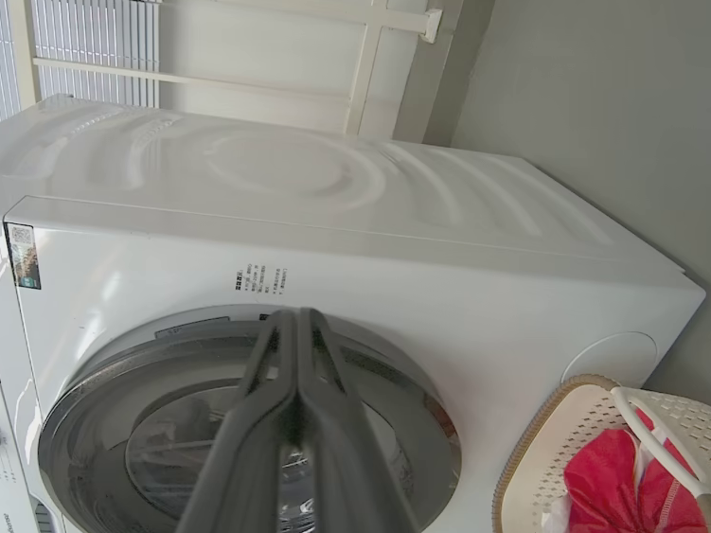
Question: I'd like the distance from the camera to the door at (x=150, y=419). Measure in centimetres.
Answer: 48.0 cm.

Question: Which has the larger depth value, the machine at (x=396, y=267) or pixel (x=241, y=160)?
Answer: Pixel (x=241, y=160).

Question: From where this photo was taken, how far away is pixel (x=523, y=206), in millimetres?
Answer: 596 mm.

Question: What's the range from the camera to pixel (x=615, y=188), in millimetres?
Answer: 668 mm.

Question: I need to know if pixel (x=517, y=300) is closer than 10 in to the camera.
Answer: No.

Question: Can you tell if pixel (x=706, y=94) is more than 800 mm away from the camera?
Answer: No.

